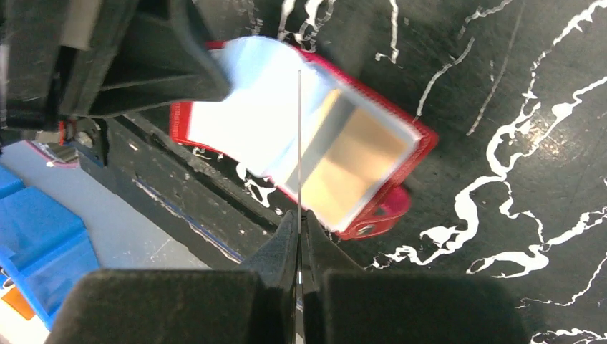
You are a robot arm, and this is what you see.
From the camera, how far is the card at (331, 146)?
Answer:
198 millimetres
Measure the card at (331, 146) to the surface at (188, 138), straight line.
Answer:
109 millimetres
Is the distance from the camera to the surface at (163, 160) smaller than the distance from the camera to the surface at (188, 138)?
Answer:
no
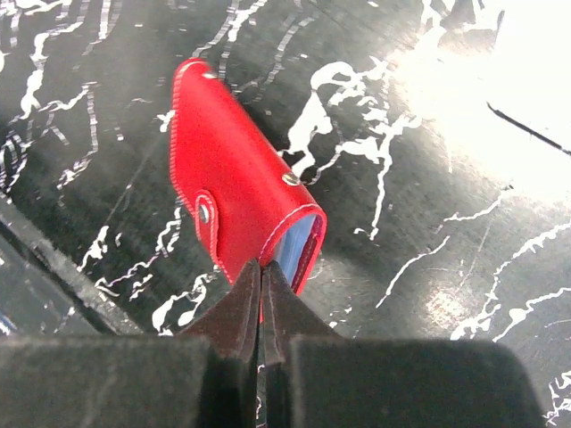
From the camera, how far is the surface at (543, 280)?
Answer:
190 millimetres
Measure the surface at (543, 280) to the red card holder at (231, 183), straight line.
Answer:
156 millimetres
Is the distance from the camera to the surface at (152, 104) smaller than the distance from the camera to the red card holder at (231, 183)?
Answer:
no
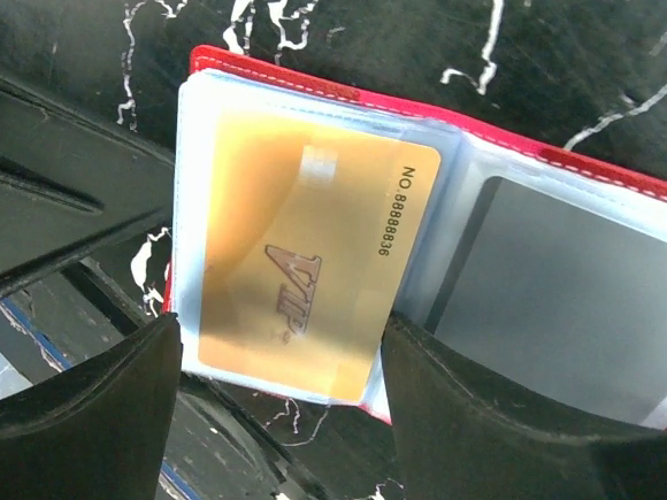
From the camera, how far is the grey panel at (590, 305)?
Answer:
126 millimetres
Measure the grey panel at (590, 305) to the surface at (70, 418), straight line.
Answer:
116 millimetres
Is the distance from the camera to the orange card at (304, 263) smaller than the distance from the camera to the surface at (646, 447)?
Answer:
no
